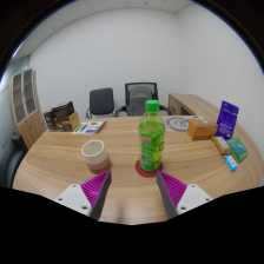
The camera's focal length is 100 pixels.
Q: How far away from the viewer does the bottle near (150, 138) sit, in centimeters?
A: It's 22.8 cm away.
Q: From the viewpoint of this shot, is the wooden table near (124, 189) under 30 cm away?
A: yes
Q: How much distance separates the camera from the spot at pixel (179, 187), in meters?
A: 0.092 m from the camera.
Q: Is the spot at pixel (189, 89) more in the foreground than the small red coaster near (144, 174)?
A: no
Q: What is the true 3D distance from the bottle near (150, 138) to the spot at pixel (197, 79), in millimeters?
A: Around 1456 mm.
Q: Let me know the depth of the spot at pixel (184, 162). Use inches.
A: Somewhere near 12.2 in.
